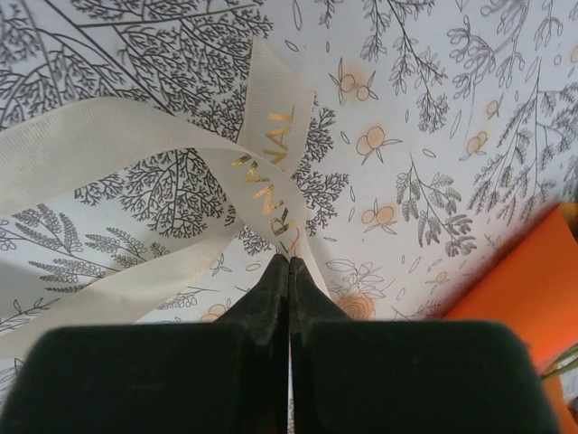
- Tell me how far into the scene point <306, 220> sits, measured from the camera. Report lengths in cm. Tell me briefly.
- The depth is 17.1 cm.
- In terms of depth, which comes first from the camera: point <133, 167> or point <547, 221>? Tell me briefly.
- It's point <133, 167>.
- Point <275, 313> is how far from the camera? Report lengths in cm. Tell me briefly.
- Roughly 8.5 cm from the viewpoint.
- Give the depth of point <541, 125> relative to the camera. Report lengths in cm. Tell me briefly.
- That's 20.2 cm.
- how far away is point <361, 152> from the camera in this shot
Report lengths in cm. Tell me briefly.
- It's roughly 16.3 cm from the lens.
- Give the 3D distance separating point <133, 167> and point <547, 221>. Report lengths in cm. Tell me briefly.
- I get 27.3 cm.
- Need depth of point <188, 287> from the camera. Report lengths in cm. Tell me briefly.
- Roughly 16.5 cm from the viewpoint.
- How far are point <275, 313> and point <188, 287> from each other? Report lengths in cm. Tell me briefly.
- Approximately 9.2 cm.
